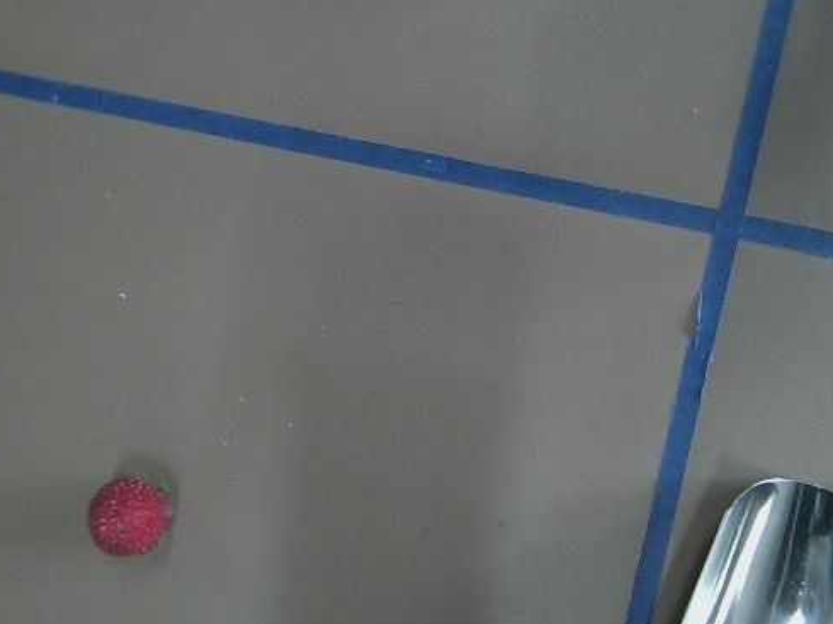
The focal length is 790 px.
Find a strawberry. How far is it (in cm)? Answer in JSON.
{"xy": [131, 517], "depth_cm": 31.2}
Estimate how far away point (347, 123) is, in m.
0.33
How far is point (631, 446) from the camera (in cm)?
31.9
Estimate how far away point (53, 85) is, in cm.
33.6
